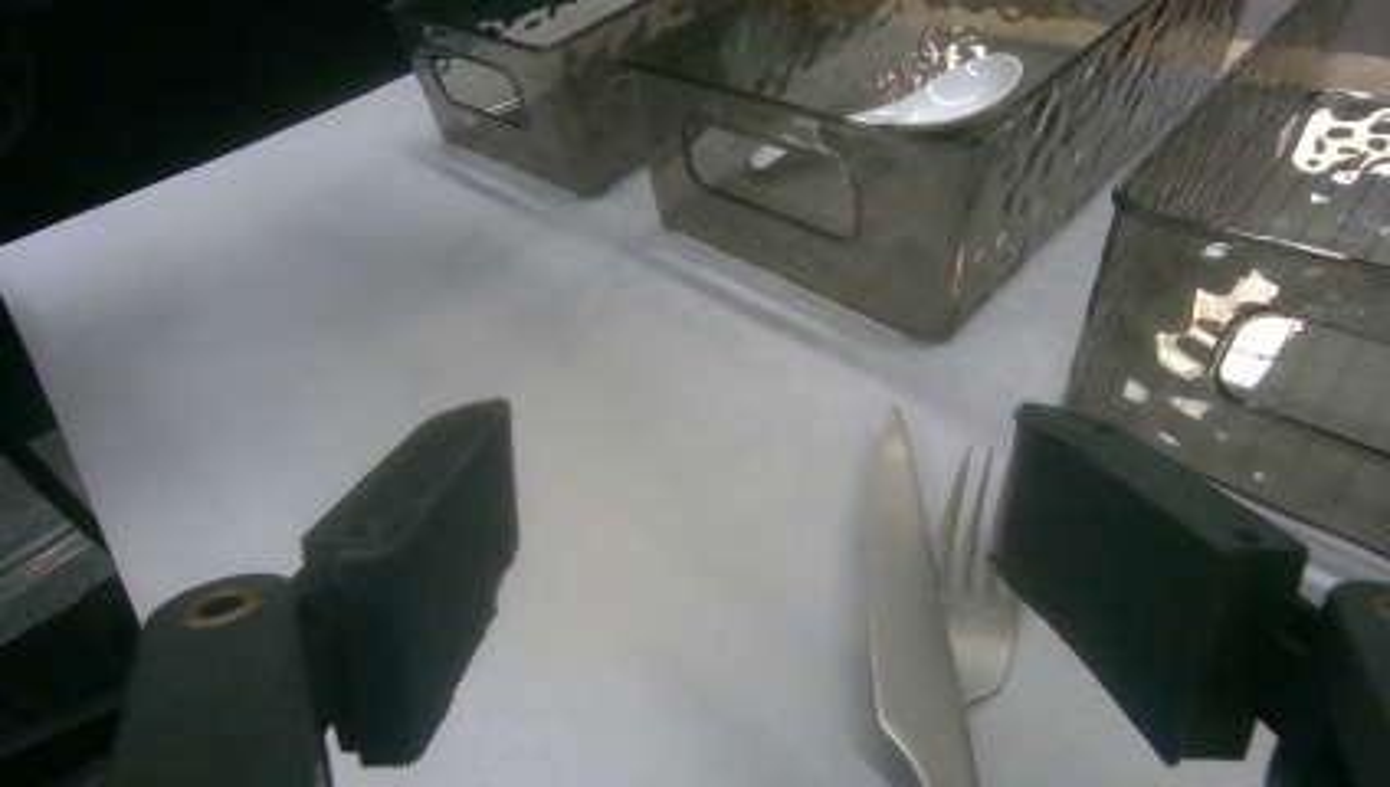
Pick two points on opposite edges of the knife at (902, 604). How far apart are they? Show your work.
Actual span ≈ 1.8 cm
Opposite edges: (871, 610), (939, 597)
Span in the image = √((939 - 871)² + (610 - 597)²) = 69 px
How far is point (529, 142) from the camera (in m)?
0.366
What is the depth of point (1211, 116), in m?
0.209
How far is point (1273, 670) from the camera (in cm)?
6.6
